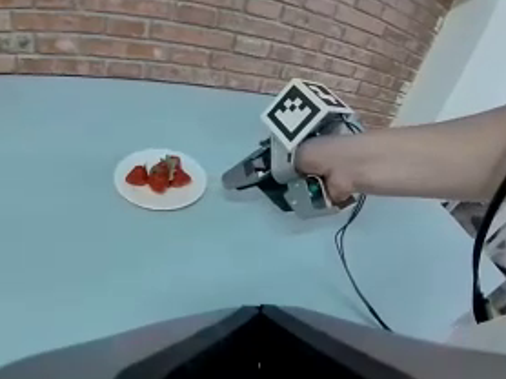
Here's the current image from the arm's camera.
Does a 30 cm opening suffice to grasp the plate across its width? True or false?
true

